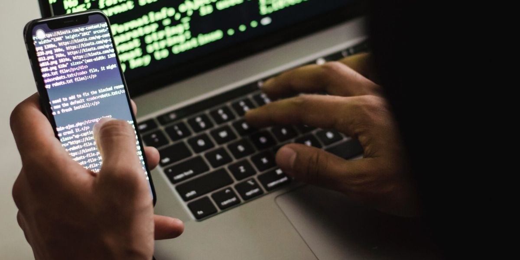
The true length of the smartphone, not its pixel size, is 14.5 cm.
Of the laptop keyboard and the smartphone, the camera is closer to the smartphone.
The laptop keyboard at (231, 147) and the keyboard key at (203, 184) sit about 4.4 cm from each other.
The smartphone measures 5.9 cm across.
